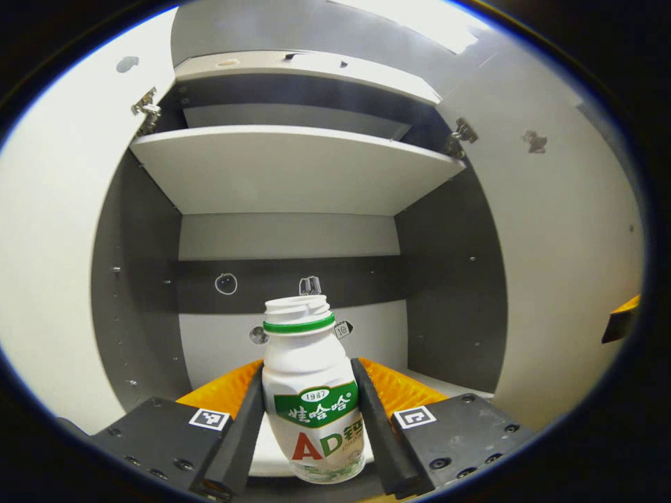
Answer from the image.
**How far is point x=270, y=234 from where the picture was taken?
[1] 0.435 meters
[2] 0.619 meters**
[1] 0.435 meters

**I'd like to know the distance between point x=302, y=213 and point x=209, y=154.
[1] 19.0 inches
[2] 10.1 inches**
[2] 10.1 inches

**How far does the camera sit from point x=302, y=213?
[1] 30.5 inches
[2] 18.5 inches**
[2] 18.5 inches

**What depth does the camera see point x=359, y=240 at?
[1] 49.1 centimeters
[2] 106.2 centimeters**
[1] 49.1 centimeters

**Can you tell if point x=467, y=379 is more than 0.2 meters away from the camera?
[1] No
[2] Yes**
[2] Yes

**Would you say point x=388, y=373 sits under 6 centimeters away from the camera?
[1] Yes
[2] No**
[2] No

